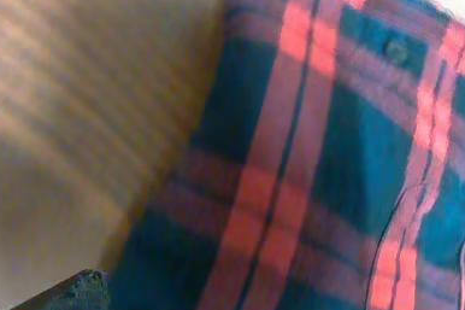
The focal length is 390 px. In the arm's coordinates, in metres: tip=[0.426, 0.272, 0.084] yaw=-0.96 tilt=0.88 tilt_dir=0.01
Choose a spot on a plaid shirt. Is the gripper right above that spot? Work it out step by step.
Plaid shirt: pixel (301, 262)
Spot straight below the gripper: (195, 274)
Error right in the picture ≈ 0.039 m
Error up in the picture ≈ 0.005 m
Picture right, in the arm's axes = (cos(yaw), sin(yaw)) = (cos(-0.96), sin(-0.96)) = (0.574, -0.819)
Picture up, in the arm's axes = (-sin(yaw), cos(yaw)) = (0.819, 0.574)
Move = error right × picture right + error up × picture up = 0.039 × (0.574, -0.819) + 0.005 × (0.819, 0.574) = (0.026, -0.029) m
Goal = tip + move = (0.426, 0.272) + (0.026, -0.029) = (0.452, 0.243) m
Distance to move = √(0.026² + (-0.029)²) = 0.039 m
Lined up (within 0.02 m)? 0.039 ≥ 0.02, so no
